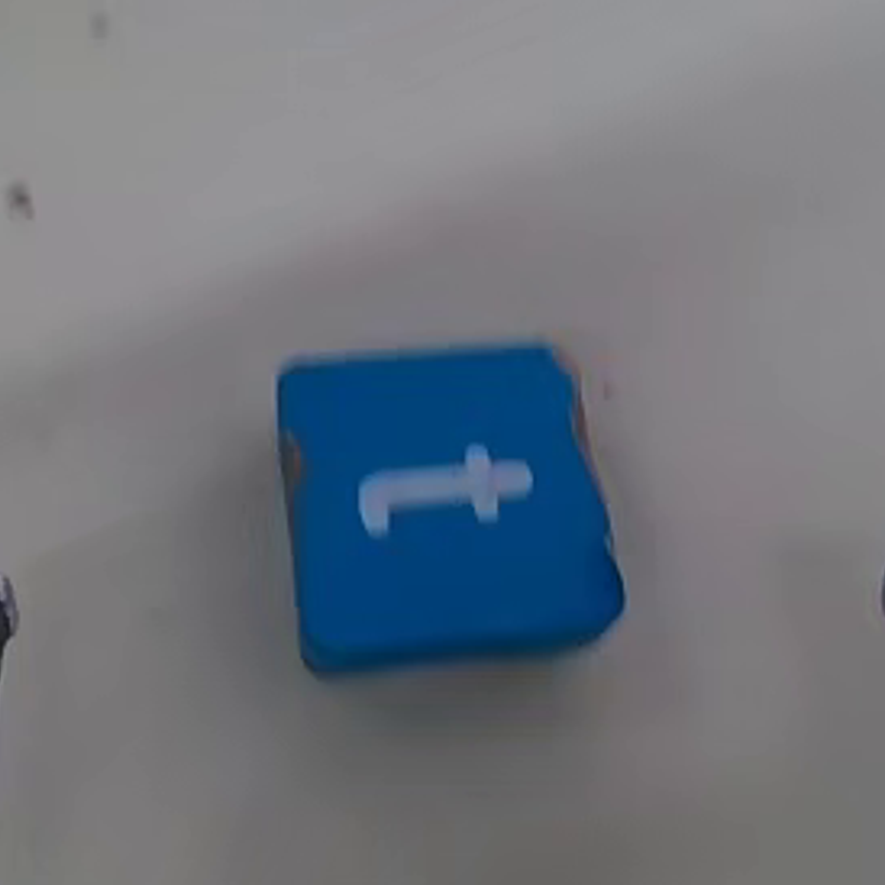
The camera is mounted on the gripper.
How wide must the gripper open to fit around the blue block? Roughly is fine. Reply in plain English.
Best guess: 3cm.
